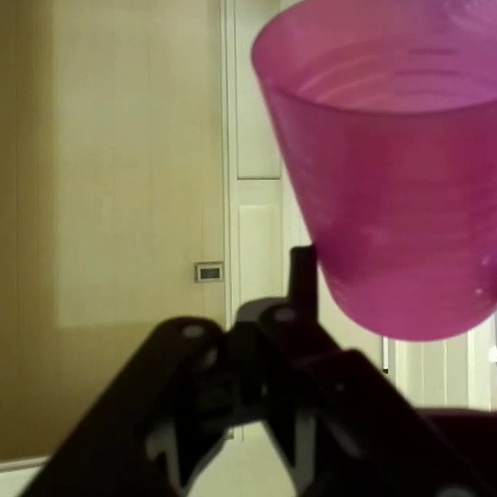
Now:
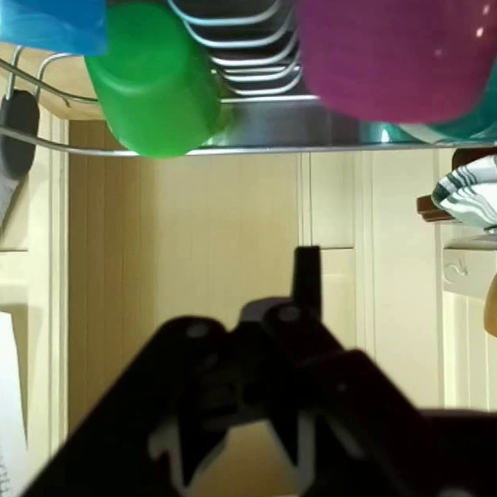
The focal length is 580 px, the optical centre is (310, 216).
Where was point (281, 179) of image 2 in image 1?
[195, 121]
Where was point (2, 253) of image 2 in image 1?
out of view
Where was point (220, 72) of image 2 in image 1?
out of view
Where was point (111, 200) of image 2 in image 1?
[6, 136]
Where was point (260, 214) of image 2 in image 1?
[173, 156]
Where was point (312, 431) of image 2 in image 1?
on the gripper
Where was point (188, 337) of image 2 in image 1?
on the gripper
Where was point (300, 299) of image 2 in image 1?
on the gripper
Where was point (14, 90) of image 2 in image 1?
out of view
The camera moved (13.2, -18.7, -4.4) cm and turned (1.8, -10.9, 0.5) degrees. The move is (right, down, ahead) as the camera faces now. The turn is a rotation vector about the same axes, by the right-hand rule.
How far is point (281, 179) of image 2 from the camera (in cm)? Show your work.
Same point in image 1: (195, 121)
Lens distortion: small
With the camera's turn undone = (195, 121) rotated by (-1.8, 10.9, -0.5) degrees = (306, 142)
Shift in y = 142 − 179 = -37 px
Pixels from centre = 142 − 216 = -74 px
Depth = (focal length × move down − pixels from centre × move ahead) / shift = (580 × (-18.7) − (-74) × (-4.4)) / (-37) = (-10846 − 325.6) / (-37) = -11171.6 / (-37) = 301.9 cm
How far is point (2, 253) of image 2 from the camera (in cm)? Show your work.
Same point in image 1: out of view, so can't triangulate
Depth ≈ 198.2 cm
